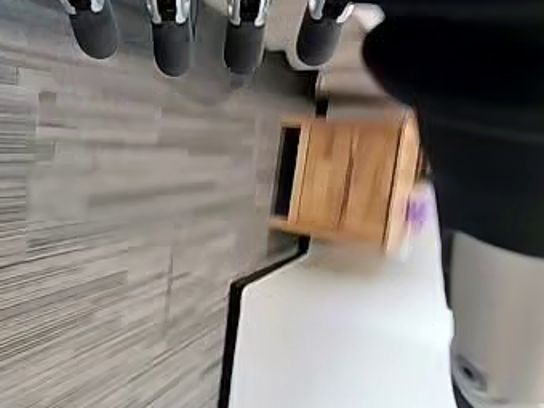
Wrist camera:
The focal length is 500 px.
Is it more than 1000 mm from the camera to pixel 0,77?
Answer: No.
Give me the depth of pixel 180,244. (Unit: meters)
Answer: 1.195 m.
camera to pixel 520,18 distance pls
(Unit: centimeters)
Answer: 6.5 cm.
